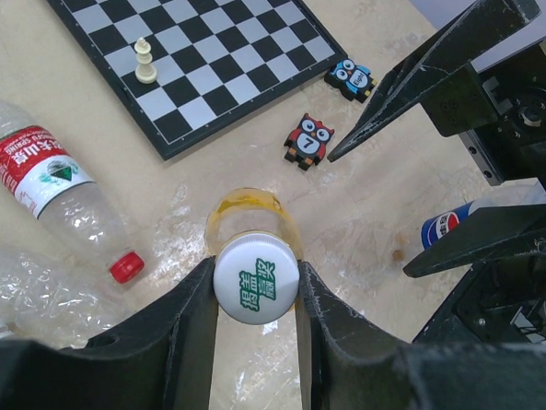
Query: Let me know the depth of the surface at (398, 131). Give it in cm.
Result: 54.3 cm.
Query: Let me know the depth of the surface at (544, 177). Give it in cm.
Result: 19.7 cm.
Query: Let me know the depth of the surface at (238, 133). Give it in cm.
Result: 47.8 cm.
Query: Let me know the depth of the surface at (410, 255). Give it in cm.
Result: 48.4 cm.
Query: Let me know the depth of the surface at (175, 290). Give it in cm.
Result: 10.5 cm.
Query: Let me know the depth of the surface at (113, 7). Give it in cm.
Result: 46.7 cm.
